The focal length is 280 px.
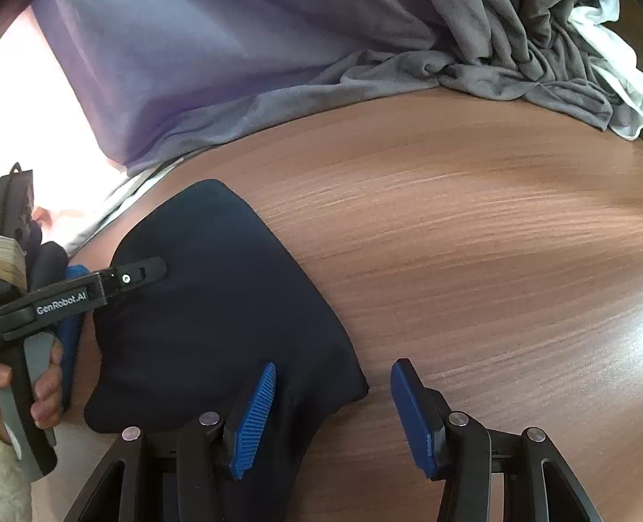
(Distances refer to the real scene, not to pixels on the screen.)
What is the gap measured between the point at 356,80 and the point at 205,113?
0.700ft

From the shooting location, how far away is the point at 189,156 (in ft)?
1.23

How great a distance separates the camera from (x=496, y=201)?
6.35 inches

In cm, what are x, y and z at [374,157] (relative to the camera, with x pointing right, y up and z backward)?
(4.5, 9.0, -22.5)

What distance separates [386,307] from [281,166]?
0.18 metres

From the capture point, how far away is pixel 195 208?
214mm

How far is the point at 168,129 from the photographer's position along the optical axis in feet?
1.12

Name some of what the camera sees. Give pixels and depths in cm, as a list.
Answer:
- pants (221, 304): 16.2 cm

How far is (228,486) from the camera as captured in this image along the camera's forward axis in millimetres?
98

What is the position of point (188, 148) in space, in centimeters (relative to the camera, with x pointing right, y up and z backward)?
(-20.1, 17.4, -36.1)

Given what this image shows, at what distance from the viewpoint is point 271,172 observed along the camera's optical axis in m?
0.26

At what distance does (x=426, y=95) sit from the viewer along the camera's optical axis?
0.29m

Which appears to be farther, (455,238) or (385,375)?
(455,238)

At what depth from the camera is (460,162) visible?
0.637 feet

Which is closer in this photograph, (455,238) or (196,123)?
(455,238)

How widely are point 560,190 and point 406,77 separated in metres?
0.25

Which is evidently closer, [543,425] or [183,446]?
[183,446]

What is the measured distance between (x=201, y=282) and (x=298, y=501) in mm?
144
